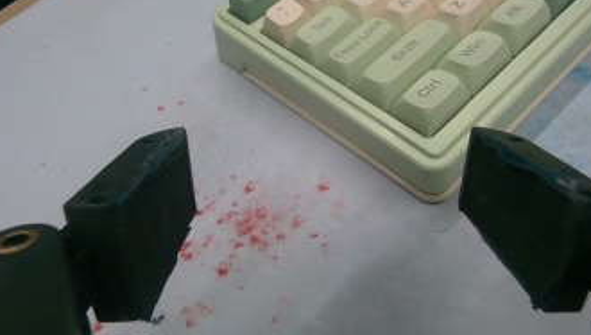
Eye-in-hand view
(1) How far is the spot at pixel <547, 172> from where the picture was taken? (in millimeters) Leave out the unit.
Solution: 76
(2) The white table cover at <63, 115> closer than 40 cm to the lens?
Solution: Yes
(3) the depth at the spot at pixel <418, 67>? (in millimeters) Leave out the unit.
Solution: 138
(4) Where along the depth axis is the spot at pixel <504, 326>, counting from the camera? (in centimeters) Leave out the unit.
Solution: 11.0
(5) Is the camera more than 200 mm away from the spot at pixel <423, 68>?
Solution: No
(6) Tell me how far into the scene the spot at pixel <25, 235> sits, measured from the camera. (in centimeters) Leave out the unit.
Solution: 7.3
